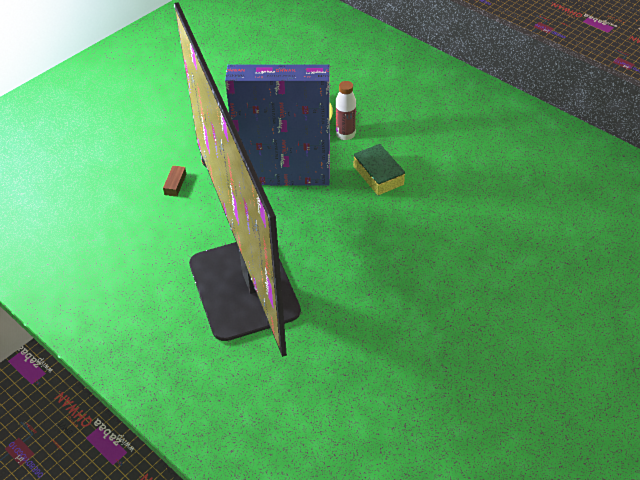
Query: Is the separation between the block at (174, 181) and the camera under 4m?
Result: yes
Query: how far away is the sponge at (379, 169) from the camera in this shot
Result: 1.75m
Query: Give me the depth of the bottle at (345, 111).
Result: 1.81m
Query: Between the spot at pixel (235, 226) and the spot at pixel (274, 52), how much farther out is the latter?
Result: 0.65m
